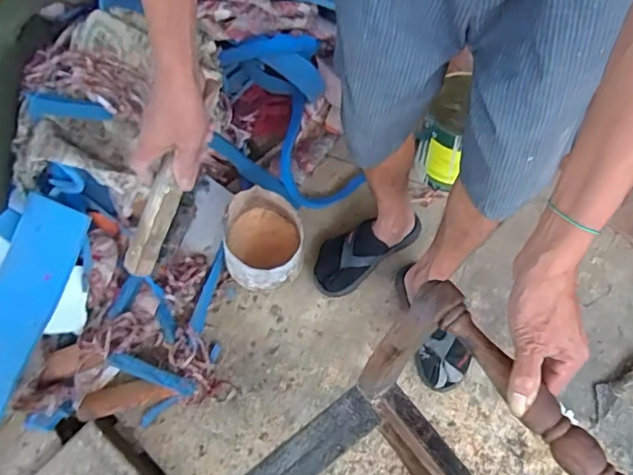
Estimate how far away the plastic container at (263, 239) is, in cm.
100.2
